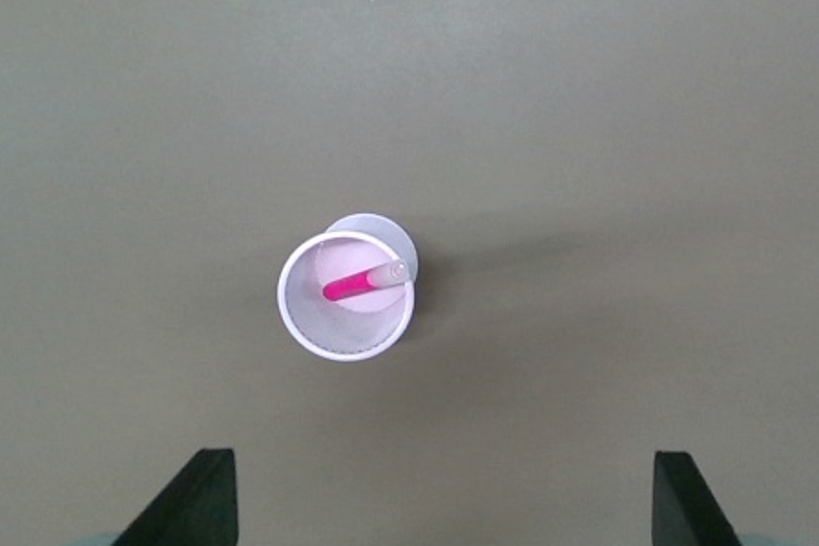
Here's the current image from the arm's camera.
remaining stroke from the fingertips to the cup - 35.9 centimetres
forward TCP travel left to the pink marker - 39.3 centimetres
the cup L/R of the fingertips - left
